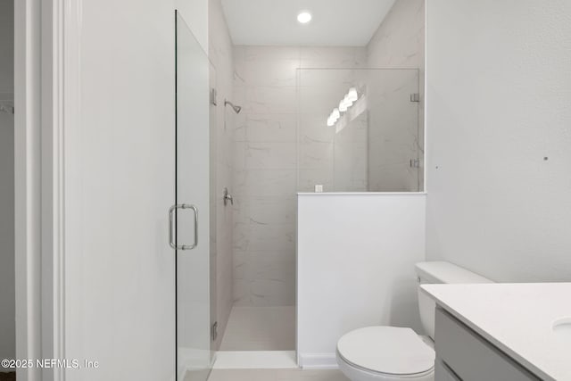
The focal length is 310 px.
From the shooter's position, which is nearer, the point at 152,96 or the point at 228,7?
the point at 152,96

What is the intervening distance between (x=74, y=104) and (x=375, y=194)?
1717 millimetres

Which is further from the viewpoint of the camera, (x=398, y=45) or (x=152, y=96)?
(x=398, y=45)

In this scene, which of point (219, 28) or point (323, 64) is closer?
point (219, 28)

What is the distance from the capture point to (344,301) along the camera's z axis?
204cm

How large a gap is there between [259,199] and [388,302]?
1541 millimetres

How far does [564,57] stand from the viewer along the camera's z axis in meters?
1.04

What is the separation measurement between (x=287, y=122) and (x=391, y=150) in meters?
0.82

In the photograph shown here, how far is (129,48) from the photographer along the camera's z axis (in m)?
1.08

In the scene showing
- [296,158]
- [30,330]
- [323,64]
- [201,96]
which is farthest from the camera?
[323,64]

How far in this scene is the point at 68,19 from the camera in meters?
0.75

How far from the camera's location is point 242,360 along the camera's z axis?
83.9 inches

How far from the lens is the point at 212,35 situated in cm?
215

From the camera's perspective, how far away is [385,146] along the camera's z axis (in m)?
2.14

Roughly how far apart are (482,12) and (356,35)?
162 cm

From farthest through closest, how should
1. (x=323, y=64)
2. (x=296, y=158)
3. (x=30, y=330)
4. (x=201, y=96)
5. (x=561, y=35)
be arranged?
(x=323, y=64), (x=296, y=158), (x=201, y=96), (x=561, y=35), (x=30, y=330)

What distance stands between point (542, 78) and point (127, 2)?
1.51m

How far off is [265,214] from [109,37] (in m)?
2.31

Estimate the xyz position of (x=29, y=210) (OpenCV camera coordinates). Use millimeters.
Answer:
(-596, 46, 720)

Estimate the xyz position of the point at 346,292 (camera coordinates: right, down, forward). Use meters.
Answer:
(0.41, 0.67, 2.04)

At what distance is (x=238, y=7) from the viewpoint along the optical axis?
8.39ft

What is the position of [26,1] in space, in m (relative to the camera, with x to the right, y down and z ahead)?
(-0.60, -0.44, 0.72)

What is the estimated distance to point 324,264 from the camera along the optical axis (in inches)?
80.4
